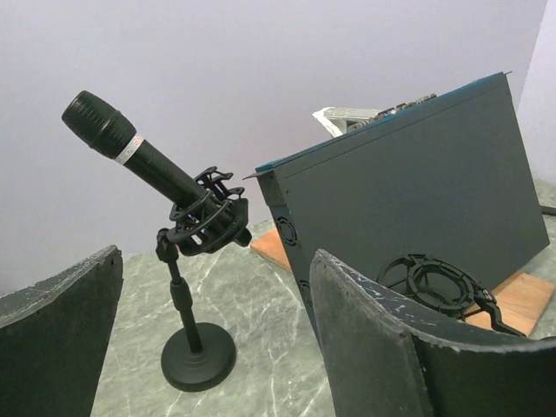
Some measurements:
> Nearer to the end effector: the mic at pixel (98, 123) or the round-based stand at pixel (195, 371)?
closer: the mic
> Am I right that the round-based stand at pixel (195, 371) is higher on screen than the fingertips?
no
